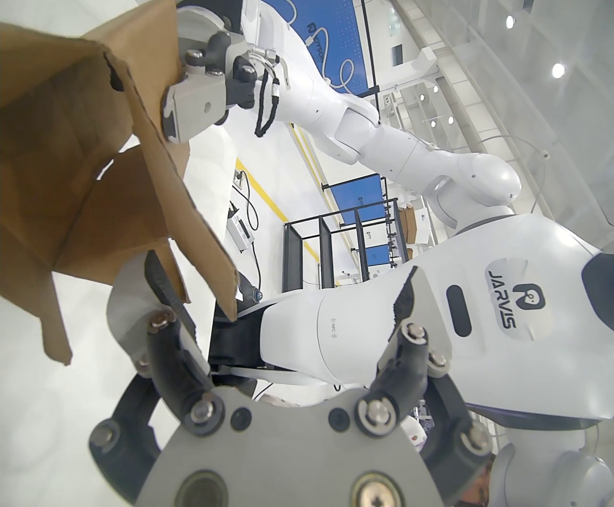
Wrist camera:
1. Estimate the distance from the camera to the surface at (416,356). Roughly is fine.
Looks like 0.08 m.
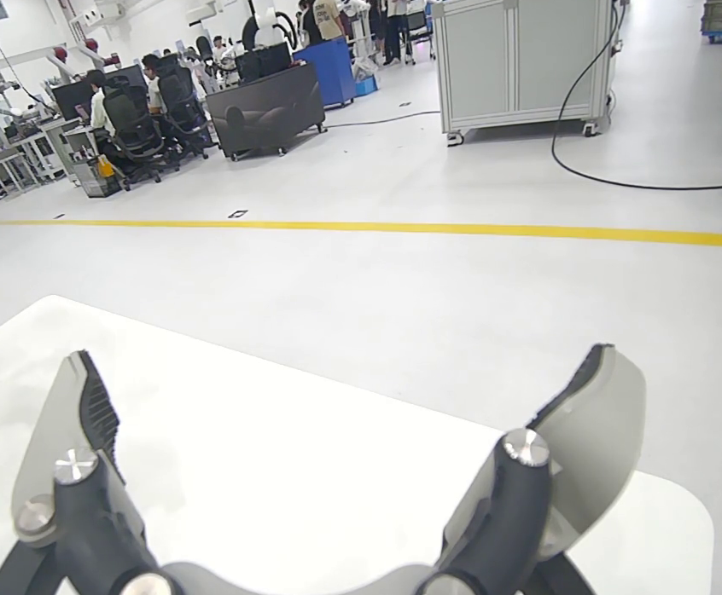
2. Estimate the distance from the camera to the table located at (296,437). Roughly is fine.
Looks like 0.37 m.
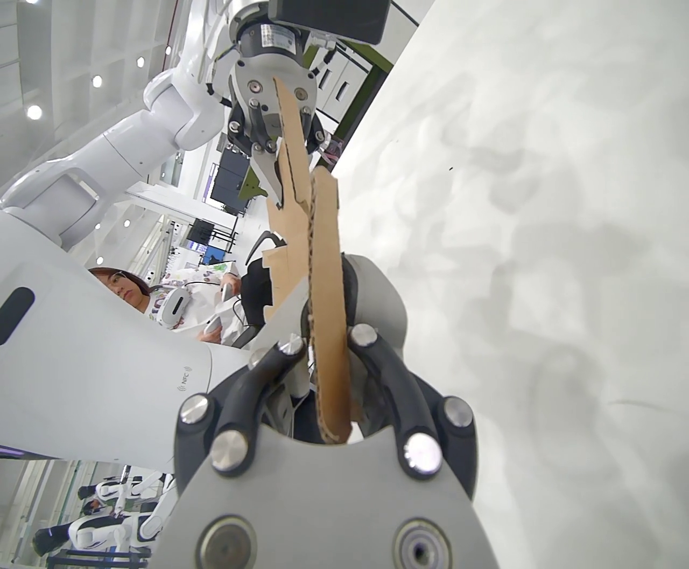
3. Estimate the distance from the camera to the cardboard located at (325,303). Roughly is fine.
Looks like 0.09 m.
